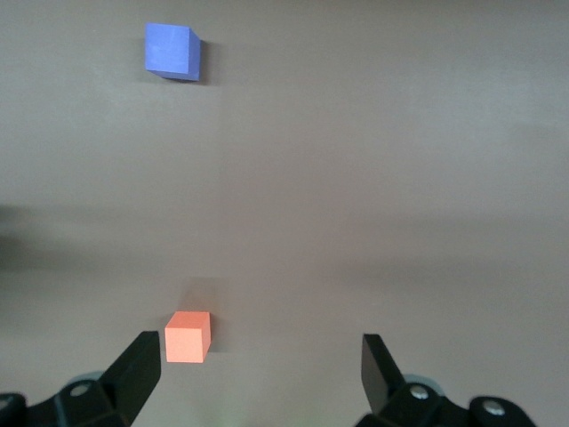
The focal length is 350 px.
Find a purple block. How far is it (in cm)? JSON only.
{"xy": [171, 51], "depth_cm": 46.4}
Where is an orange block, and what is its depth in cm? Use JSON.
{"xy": [188, 338], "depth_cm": 56.3}
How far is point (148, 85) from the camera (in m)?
0.531
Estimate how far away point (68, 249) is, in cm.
58.8
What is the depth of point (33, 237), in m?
0.584
